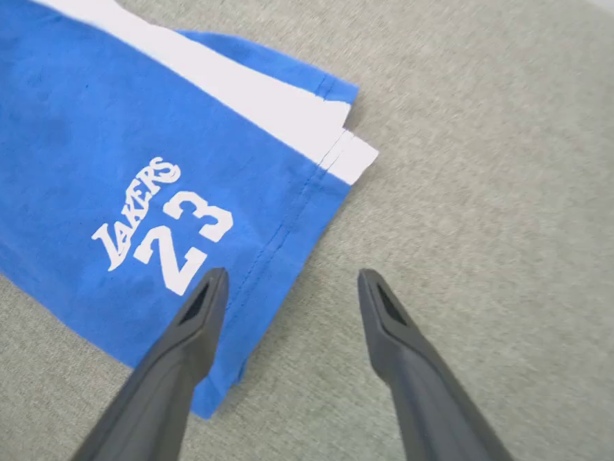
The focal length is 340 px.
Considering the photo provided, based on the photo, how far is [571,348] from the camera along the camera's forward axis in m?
0.164

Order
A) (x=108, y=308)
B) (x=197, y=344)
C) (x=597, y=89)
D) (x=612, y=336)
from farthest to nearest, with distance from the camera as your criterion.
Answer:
(x=597, y=89)
(x=612, y=336)
(x=108, y=308)
(x=197, y=344)

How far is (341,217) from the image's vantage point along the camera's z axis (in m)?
0.174

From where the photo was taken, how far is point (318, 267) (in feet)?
0.546

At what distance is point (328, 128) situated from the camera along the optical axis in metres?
0.171

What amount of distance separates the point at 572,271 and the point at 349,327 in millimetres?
118

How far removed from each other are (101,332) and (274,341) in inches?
3.06

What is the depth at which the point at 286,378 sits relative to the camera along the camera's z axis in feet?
0.508

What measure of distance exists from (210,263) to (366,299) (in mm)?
77

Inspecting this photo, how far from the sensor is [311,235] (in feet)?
0.543

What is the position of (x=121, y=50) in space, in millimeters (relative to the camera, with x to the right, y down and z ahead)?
(-100, -96, 177)

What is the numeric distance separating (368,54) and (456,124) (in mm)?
67

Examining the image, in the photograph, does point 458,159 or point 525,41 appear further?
point 525,41

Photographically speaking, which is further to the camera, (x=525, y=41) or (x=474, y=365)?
(x=525, y=41)

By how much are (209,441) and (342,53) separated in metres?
0.218

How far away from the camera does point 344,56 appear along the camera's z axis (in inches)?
8.02

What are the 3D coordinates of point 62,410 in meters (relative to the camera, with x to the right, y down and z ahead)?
(-0.115, 0.084, 0.151)

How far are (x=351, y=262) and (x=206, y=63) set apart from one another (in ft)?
0.421

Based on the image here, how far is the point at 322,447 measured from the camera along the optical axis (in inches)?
5.88

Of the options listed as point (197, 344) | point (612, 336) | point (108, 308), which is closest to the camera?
point (197, 344)

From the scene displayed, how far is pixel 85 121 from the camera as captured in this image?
6.50 inches

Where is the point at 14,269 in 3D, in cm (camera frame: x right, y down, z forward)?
(-14.0, 1.9, 15.4)
